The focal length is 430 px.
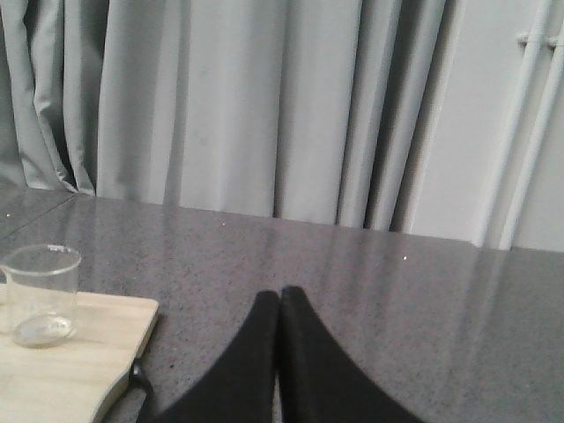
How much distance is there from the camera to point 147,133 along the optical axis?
2.365 ft

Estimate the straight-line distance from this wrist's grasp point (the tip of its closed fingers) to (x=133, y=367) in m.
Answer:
0.240

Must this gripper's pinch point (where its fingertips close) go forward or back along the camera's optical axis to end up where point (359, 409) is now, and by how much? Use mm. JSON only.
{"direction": "back", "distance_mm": 52}

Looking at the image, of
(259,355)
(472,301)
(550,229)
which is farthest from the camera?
(550,229)

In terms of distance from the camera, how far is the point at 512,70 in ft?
2.290

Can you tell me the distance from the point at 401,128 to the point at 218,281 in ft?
1.353

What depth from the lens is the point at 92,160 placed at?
711 millimetres

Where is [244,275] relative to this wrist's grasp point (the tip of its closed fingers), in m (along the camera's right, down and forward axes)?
(-0.049, 0.055, 0.394)

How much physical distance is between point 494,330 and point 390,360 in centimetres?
15.5

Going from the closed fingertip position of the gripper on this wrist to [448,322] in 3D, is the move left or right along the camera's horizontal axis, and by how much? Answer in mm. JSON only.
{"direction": "right", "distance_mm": 177}

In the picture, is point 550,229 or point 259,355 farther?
point 550,229

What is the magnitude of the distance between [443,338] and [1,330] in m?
0.391

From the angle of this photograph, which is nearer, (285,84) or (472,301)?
(472,301)

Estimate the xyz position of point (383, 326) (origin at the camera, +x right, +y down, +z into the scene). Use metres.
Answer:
(0.101, 0.128, 0.444)

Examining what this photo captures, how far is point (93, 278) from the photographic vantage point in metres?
0.457

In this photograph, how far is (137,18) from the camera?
2.162 ft

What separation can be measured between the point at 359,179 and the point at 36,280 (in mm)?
533

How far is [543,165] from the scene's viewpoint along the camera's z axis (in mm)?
740

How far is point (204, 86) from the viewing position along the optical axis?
721 mm

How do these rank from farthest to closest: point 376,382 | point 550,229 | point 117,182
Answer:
point 550,229
point 117,182
point 376,382

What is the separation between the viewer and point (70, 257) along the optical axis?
13.02 inches

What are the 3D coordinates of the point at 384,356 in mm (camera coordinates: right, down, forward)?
(90, 140, 392)

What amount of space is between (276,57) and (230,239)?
0.294m

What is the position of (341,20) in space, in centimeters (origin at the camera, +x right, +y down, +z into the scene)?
(8.5, -27.4, 65.7)

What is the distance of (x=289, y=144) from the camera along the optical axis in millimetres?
731

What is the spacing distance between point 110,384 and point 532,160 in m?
0.707

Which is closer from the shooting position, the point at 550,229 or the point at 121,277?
the point at 121,277
